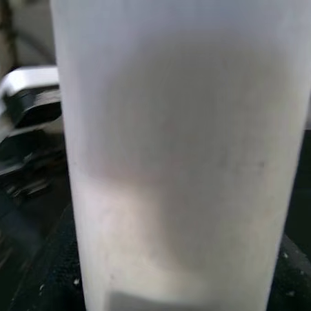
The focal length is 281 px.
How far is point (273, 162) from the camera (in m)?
0.054
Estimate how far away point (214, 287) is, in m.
0.056
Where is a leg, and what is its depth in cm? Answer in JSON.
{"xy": [187, 172], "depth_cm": 5.2}
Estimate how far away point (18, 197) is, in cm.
19.5
